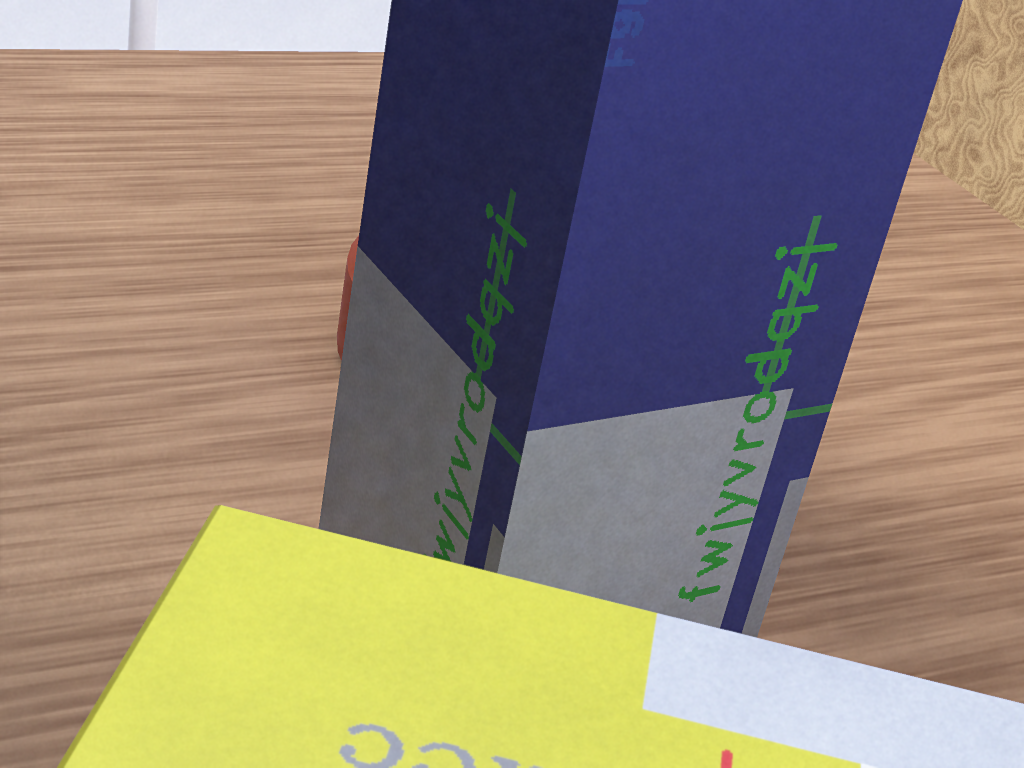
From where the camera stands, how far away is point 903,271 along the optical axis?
620mm

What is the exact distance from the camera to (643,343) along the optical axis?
266 mm

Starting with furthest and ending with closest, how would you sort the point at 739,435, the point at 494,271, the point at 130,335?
1. the point at 130,335
2. the point at 739,435
3. the point at 494,271

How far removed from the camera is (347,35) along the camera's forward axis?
332.7 centimetres

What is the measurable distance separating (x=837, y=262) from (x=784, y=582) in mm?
170

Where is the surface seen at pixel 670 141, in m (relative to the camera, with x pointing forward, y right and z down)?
(0.246, 0.024, -0.037)

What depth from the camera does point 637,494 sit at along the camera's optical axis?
286mm

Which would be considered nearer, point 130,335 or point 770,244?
point 770,244

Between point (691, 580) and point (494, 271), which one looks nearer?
point (494, 271)

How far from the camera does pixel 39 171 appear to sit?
0.565m

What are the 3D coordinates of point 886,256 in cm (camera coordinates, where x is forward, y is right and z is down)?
(62.9, 14.6, -5.0)

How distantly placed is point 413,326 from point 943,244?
406 millimetres

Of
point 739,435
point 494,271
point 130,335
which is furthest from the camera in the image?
point 130,335

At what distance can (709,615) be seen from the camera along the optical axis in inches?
12.46

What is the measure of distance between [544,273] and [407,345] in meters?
0.052

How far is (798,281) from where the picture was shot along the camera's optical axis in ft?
0.910

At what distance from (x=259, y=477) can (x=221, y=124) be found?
0.780 ft

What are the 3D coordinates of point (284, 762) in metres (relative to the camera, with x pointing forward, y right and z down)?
(0.127, -0.018, 0.030)

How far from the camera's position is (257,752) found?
12.8cm

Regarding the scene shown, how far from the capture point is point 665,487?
28.9 cm

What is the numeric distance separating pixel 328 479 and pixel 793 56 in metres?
0.139
